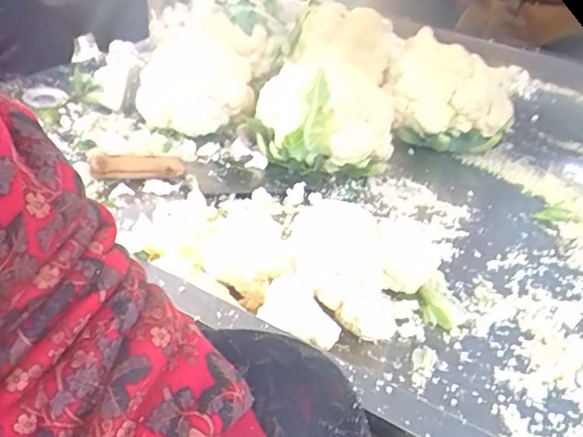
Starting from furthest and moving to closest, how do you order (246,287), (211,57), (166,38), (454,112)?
1. (166,38)
2. (211,57)
3. (454,112)
4. (246,287)

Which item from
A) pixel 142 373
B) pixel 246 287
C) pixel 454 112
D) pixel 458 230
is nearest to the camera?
pixel 142 373

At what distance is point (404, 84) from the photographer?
906mm

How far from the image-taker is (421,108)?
2.845 feet

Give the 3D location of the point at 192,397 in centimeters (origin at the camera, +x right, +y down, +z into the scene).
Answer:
(-4.6, 8.3, 25.9)

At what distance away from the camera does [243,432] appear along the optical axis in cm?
26.8

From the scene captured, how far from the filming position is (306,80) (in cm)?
68.7

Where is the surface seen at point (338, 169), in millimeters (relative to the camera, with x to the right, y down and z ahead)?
(66, -68, 778)

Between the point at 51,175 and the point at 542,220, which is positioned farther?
the point at 542,220

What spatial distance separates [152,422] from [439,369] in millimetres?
338

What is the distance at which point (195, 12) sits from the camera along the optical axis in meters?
1.055

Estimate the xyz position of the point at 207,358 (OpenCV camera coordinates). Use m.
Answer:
(-0.043, 0.072, 0.286)

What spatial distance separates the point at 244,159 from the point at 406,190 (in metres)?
0.234

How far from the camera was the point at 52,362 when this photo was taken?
0.253 metres

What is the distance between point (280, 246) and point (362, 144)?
0.220 m

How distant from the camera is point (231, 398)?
0.270 meters

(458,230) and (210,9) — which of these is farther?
(210,9)

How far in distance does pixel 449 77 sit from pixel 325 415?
64.6cm

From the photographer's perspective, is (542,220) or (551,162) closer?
(542,220)

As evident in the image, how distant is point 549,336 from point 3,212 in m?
0.529

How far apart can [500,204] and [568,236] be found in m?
0.098

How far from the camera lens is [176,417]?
9.80 inches

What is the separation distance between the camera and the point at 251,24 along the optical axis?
3.097ft
